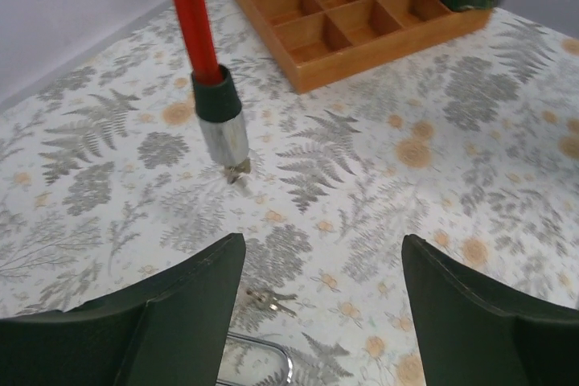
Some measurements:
With respect to the gripper tips, the lateral displacement of the padlock shackle located at column 263, row 362 is 59 mm left.
Ignoring sideways offset, the padlock shackle located at column 263, row 362 is ahead of the fingertips along the tool axis by 7 mm.
